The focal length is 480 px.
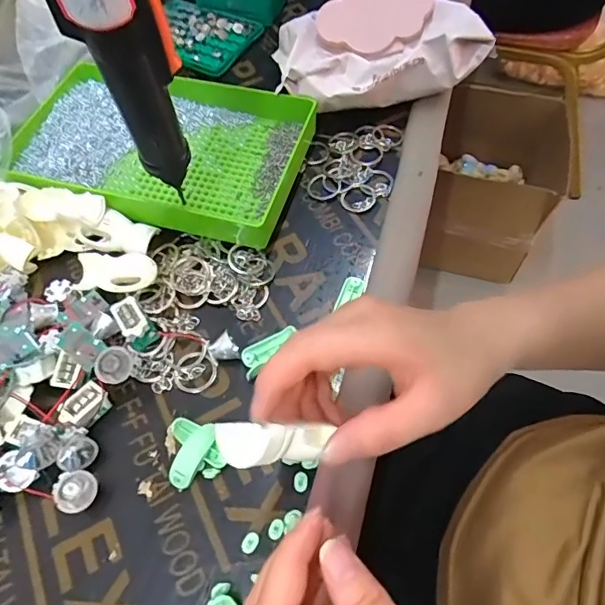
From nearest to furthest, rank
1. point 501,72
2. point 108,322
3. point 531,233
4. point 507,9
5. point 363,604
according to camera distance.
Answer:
point 363,604
point 108,322
point 507,9
point 531,233
point 501,72

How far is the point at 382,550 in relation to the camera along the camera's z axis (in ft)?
1.713

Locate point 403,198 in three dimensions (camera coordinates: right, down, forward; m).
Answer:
(0.086, -0.089, 0.403)

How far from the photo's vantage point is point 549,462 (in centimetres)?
33.7

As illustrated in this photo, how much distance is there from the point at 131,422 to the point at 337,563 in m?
0.186

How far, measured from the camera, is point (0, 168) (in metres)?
0.373

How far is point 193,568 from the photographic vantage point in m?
0.282

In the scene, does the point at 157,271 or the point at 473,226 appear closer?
the point at 157,271

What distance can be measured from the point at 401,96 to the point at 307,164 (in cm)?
10.7

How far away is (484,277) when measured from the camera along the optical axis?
44.45 inches

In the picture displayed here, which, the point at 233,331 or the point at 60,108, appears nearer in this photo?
the point at 233,331

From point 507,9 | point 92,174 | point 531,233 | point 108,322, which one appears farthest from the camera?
point 531,233

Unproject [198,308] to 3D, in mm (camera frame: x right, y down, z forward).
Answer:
(-78, 4, 363)

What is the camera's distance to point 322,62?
0.411 metres

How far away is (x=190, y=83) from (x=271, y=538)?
382 mm

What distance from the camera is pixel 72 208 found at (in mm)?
368

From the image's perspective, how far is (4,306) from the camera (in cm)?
35.7

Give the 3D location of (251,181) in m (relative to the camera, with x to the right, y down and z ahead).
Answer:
(-0.043, -0.104, 0.407)

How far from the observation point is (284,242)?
0.390 m

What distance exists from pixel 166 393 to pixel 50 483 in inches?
3.30

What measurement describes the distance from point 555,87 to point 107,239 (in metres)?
1.632

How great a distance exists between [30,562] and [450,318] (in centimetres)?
28.0
